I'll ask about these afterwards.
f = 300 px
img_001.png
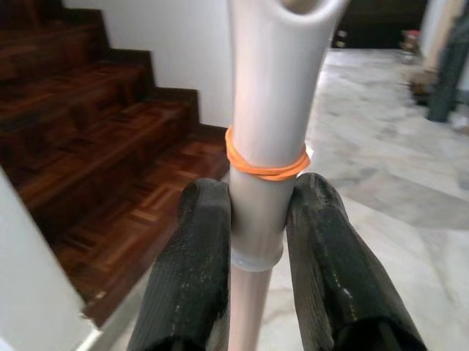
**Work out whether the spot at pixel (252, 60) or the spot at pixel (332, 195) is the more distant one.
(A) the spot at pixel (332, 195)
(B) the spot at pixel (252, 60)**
(A) the spot at pixel (332, 195)

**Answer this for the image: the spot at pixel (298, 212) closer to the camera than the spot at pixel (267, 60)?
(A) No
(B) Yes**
(A) No

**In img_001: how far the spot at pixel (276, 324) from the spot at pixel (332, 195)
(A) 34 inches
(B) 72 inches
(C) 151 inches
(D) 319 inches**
(A) 34 inches

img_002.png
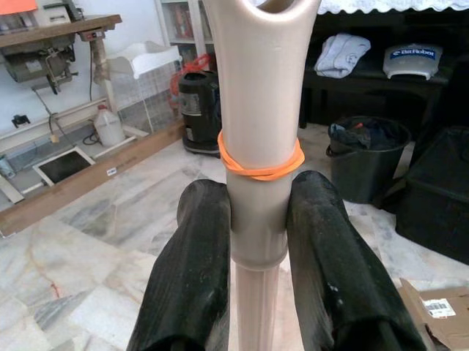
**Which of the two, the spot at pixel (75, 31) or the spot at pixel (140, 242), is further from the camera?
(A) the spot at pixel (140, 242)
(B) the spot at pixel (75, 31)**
(B) the spot at pixel (75, 31)

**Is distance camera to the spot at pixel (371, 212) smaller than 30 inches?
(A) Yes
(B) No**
(B) No

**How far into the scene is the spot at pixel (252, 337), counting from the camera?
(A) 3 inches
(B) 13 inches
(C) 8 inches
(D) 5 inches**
(D) 5 inches

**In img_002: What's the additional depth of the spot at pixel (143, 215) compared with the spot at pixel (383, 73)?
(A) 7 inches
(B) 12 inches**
(A) 7 inches

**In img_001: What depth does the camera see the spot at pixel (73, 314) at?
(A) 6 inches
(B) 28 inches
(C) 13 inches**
(B) 28 inches

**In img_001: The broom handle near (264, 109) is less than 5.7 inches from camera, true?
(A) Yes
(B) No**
(A) Yes

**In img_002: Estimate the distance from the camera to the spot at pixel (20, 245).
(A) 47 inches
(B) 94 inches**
(A) 47 inches

